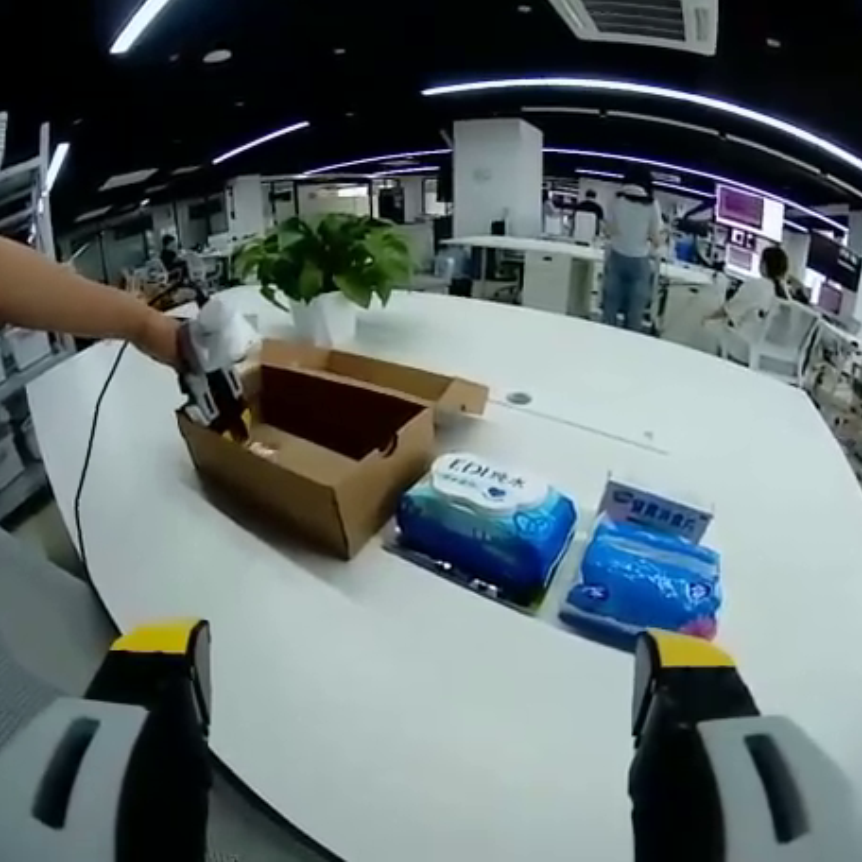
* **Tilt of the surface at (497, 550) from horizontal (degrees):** 75
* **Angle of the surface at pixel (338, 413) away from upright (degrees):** 6
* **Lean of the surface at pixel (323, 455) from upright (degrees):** 87
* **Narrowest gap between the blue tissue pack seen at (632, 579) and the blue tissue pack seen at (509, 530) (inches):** 0.8
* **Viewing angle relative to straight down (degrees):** 58
